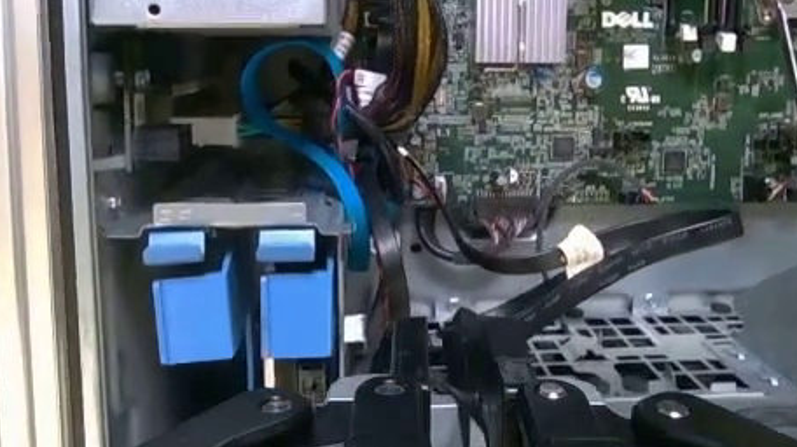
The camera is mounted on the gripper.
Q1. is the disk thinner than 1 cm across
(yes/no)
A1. No

